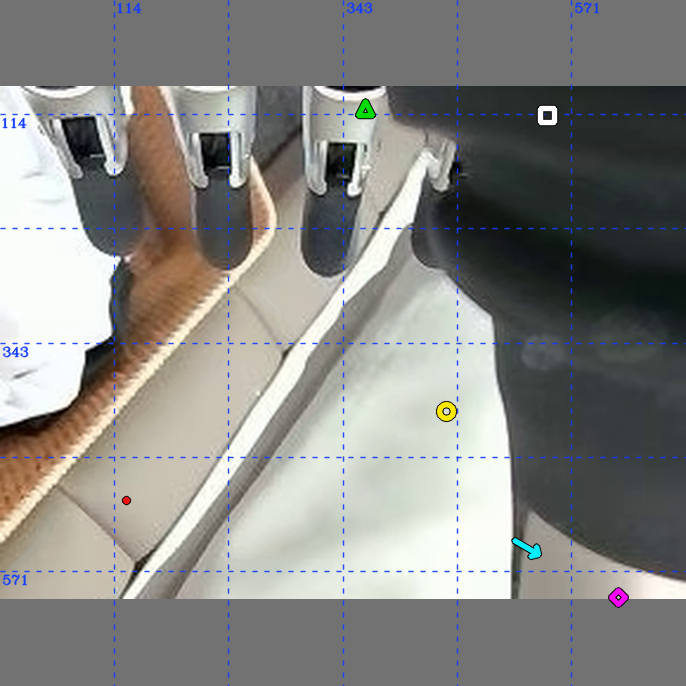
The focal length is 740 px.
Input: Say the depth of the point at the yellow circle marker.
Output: 52.7 cm
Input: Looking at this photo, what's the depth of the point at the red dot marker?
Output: 44.2 cm
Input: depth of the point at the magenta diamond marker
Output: 6.3 cm
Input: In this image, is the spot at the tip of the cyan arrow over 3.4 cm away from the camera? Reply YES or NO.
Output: YES
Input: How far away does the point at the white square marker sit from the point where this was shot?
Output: 5.2 cm
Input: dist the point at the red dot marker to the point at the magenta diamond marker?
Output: 41.7 cm
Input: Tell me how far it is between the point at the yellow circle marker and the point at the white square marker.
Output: 48.3 cm
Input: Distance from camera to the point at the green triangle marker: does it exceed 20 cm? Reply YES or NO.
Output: NO
